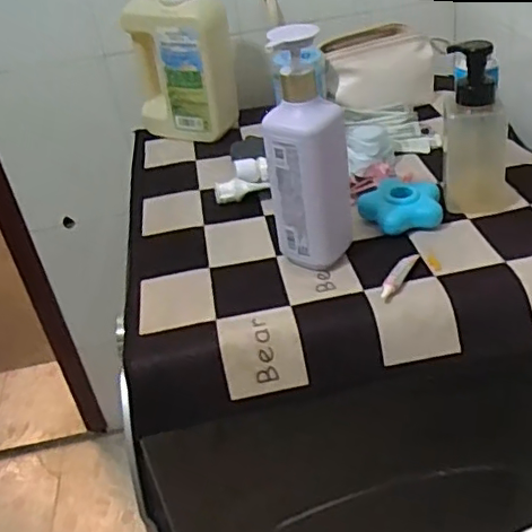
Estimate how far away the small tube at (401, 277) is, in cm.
69.3
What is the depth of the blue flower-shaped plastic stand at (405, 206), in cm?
79.6
